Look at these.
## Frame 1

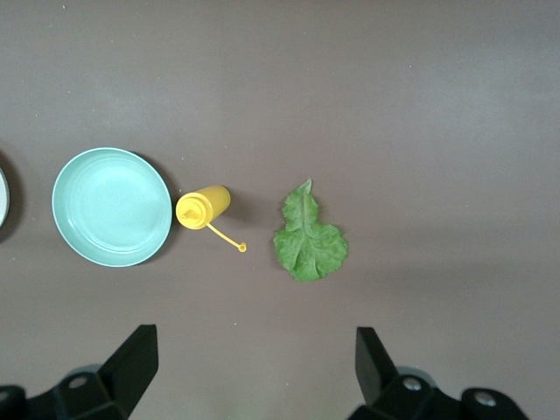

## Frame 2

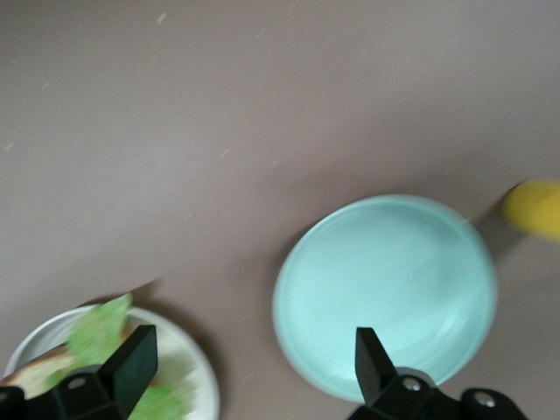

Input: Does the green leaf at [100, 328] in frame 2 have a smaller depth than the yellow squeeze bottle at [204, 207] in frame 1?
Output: Yep.
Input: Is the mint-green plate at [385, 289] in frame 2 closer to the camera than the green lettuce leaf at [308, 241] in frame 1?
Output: Yep.
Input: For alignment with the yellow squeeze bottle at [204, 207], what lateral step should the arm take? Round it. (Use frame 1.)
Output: Left: 3 inches.
